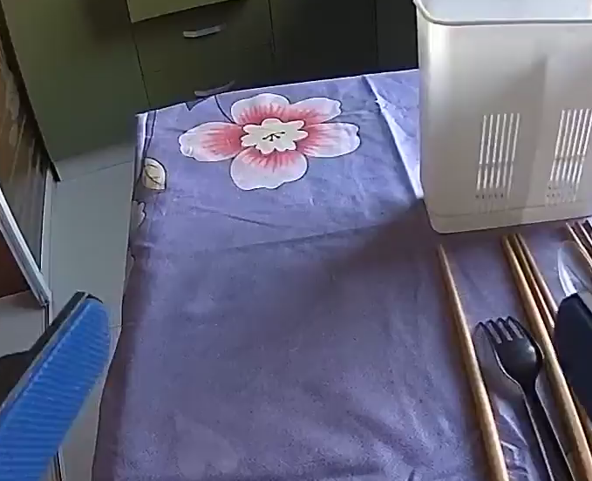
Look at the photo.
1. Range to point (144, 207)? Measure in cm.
Roughly 43.9 cm from the viewpoint.
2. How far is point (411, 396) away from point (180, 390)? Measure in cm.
~13.0 cm
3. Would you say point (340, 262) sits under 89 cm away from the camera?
Yes.
